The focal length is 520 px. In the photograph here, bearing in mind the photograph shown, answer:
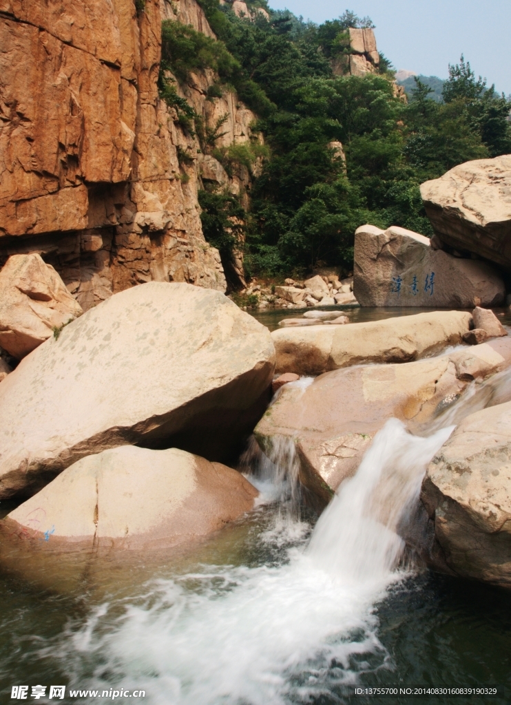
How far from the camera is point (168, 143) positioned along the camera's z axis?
15.8 meters

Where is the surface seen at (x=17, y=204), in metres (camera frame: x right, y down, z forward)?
(-4.33, -2.70, 9.37)

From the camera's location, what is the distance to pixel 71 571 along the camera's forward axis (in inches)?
124

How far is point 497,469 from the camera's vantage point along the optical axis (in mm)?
2602

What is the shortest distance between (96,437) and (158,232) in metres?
11.2

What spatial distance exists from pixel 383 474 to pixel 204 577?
1357mm

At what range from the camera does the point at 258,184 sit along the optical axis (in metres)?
26.1

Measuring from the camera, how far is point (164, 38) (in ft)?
68.0

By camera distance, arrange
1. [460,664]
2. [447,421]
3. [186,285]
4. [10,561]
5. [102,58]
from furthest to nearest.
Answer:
[102,58] → [186,285] → [447,421] → [10,561] → [460,664]

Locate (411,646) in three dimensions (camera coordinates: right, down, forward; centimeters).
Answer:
(75, 142, 248)

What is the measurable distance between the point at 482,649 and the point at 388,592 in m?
0.59

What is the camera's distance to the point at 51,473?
165 inches

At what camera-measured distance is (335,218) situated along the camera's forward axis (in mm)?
22422

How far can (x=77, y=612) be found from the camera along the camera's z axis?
2791 millimetres

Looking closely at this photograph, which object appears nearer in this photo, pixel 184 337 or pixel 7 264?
pixel 184 337

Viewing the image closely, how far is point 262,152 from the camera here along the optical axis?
26406 mm

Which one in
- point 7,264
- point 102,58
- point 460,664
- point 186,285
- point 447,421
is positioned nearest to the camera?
point 460,664

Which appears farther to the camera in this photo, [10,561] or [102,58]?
[102,58]

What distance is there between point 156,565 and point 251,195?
24.8 meters

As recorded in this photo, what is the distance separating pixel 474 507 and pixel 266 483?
224 cm

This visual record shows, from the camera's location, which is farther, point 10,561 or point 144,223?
point 144,223

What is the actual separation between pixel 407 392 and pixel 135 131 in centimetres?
1252

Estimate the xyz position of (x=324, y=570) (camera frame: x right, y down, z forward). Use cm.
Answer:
(43, 136, 321)
